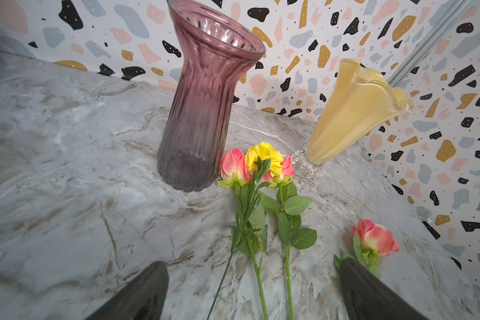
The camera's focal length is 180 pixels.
Question: To centre the pink rose near x=377, y=240 in the shot, which way should the camera pan, right or left?
Answer: right

Question: If the image is covered over from the top downward, is the creamy yellow vase near x=363, y=102 hidden before the pink rose near x=377, y=240?
Answer: yes

Question: Should an alarm that triggers when the creamy yellow vase near x=363, y=102 is right of the gripper in the camera view stay silent?
Answer: no

Question: Viewing this photo upside down, on which side of the creamy yellow vase near x=363, y=102 does the purple vase near x=223, y=49 appear: right or left?
Answer: right

Question: If this image were shown on a transparent display and viewed from its back, is the pink rose near x=377, y=240 to the left or right of the purple vase near x=223, y=49?
Answer: left

Question: If the photo were read like a map with north at the top, which of the pink rose near x=377, y=240 or the creamy yellow vase near x=363, y=102 would be further north?
Answer: the creamy yellow vase

